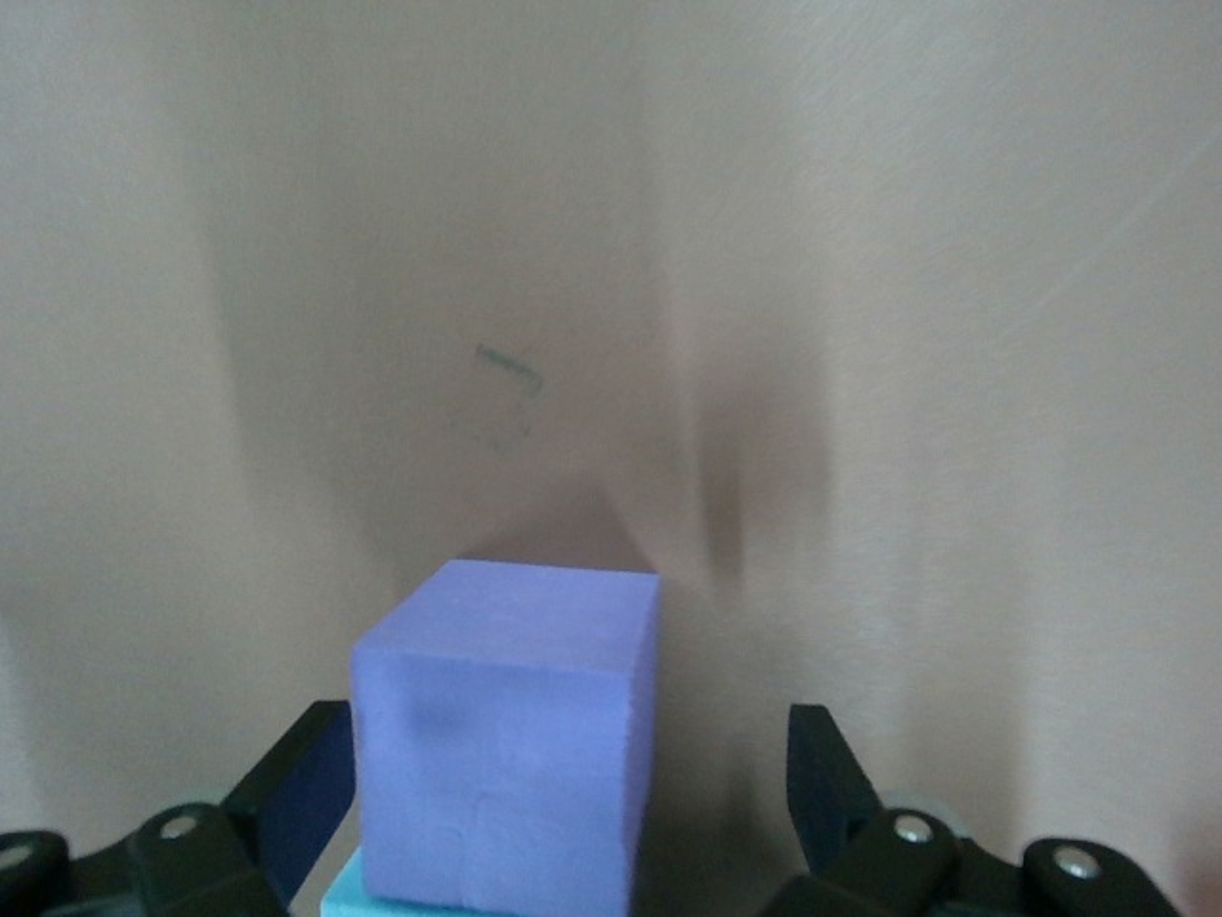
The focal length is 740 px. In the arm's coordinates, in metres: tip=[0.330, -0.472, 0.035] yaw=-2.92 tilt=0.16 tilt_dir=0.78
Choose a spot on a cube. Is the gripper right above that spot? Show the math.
Cube: pixel (503, 688)
Going straight down, the gripper lands at: (570, 746)
Offset right in the picture ≈ -0.011 m
Offset up in the picture ≈ 0.021 m
Picture right, in the arm's axes = (cos(yaw), sin(yaw)) = (cos(-2.92), sin(-2.92)) = (-0.976, -0.220)
Picture up, in the arm's axes = (-sin(yaw), cos(yaw)) = (0.220, -0.976)
Move = offset right · picture right + offset up · picture up = -0.011 · (-0.976, -0.220) + 0.021 · (0.220, -0.976) = (0.015, -0.018) m
New position = tip + move = (0.330, -0.472) + (0.015, -0.018) = (0.345, -0.490) m
Length of the move = √(0.015² + (-0.018)²) = 0.023 m
Lined up (within 0.02 m)? 0.023 ≥ 0.02, so no
